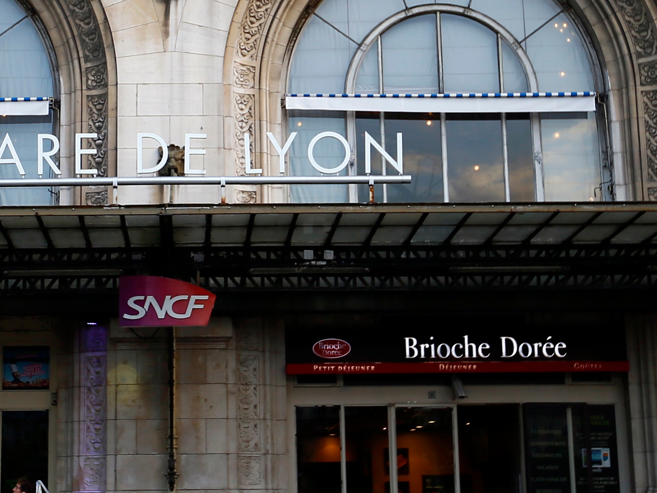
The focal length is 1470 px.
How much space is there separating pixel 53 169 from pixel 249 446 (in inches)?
185

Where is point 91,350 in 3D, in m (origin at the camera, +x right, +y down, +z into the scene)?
(-3.26, 1.43, 20.14)

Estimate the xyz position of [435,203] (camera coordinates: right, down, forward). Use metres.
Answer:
(1.20, -0.49, 16.74)

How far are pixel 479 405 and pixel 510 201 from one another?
130 inches

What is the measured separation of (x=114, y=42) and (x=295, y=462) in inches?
252

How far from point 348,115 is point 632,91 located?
13.3 ft

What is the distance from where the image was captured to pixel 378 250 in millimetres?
18751

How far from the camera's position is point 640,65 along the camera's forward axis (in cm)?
2128

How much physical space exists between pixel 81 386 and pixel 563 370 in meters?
6.75

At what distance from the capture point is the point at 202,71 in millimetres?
20307

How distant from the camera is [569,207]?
1695 centimetres

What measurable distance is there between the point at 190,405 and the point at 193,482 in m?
1.01

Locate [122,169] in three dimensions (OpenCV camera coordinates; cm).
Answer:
(-281, -105, 1986)

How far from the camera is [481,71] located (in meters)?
21.6

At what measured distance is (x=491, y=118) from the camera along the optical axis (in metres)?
21.5

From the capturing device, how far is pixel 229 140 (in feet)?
66.8

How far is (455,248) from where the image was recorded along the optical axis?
61.1 feet

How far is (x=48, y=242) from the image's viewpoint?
1791 centimetres
